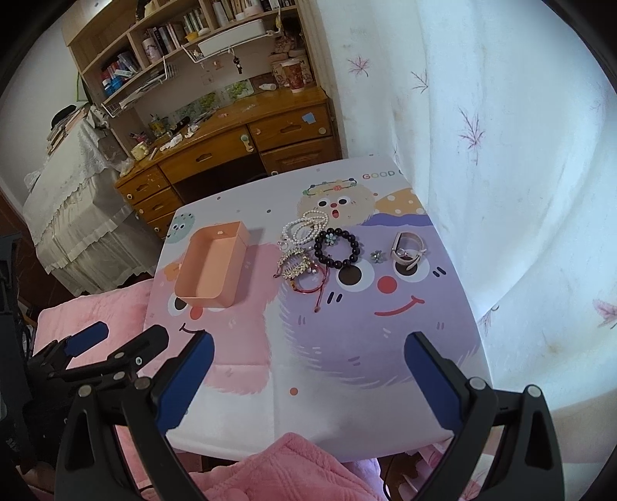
Measured from the camera, the farther of pixel 177,93 and pixel 447,385 is pixel 177,93.
Pixel 325,386 and pixel 447,385 sit about 28.0 cm from each other.
The z-distance from the camera to pixel 227,448 is 28.0 cm.
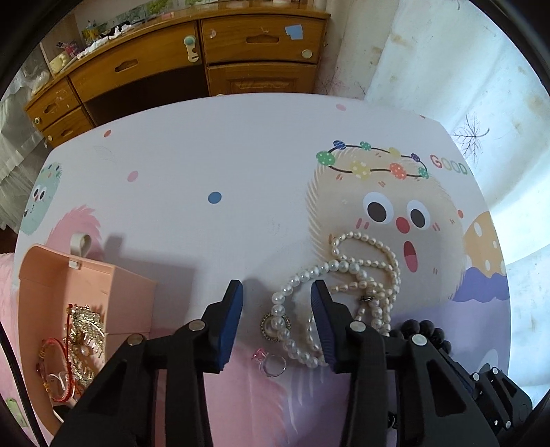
Measured from the camera, the farther of pixel 305,236 and pixel 237,53 is pixel 237,53.
Pixel 397,152 and pixel 305,236 sit about 14.5 cm from each other.
The z-distance from the camera to pixel 319,142 is 18.1 cm.
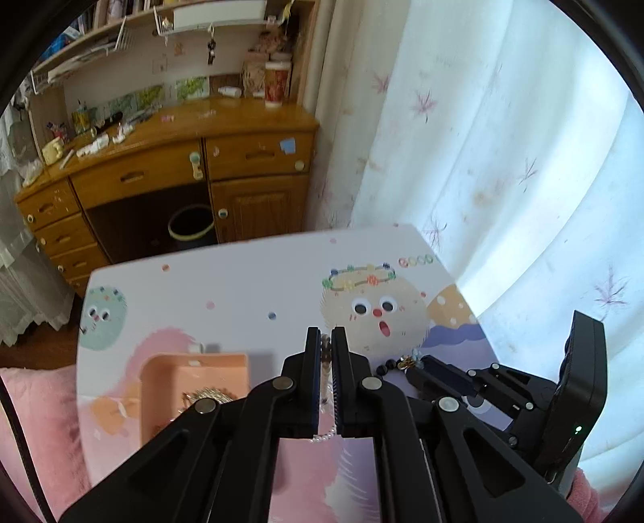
Measured from the camera, the farther of pixel 218,229 and pixel 378,286 is pixel 218,229.
Pixel 144,425 and pixel 218,229 sit about 75.8 cm from each other.
The z-distance from the camera to pixel 144,425 is 17.6 cm.
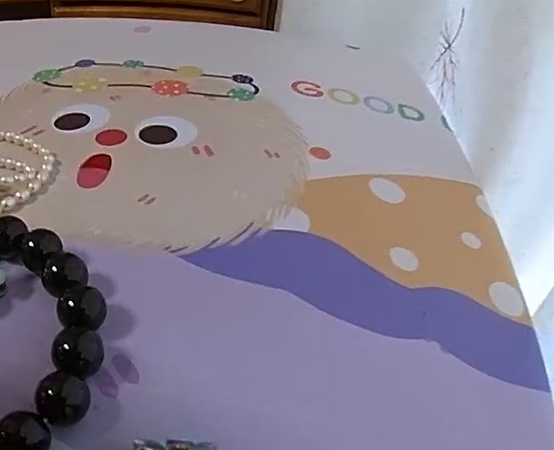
Measured from the camera, the farther of pixel 202,369 and pixel 433,137 is pixel 433,137.
Pixel 433,137 and pixel 202,369 sit about 20.6 cm from each other.
The z-distance from the camera to pixel 354,448 is 13.4 cm.
